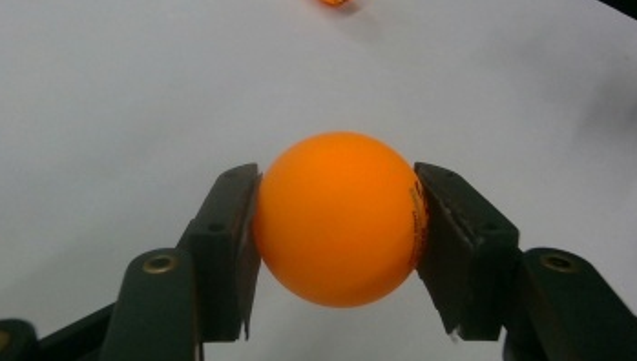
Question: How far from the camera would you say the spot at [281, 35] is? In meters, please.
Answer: 0.283 m

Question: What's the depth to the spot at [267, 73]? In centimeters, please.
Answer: 25.7 cm

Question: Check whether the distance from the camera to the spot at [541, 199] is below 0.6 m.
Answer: yep

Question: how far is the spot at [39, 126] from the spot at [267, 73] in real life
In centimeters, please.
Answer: 13.4 cm

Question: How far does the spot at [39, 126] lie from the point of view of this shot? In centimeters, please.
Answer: 19.7 cm

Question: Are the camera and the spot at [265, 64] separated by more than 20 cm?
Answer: yep

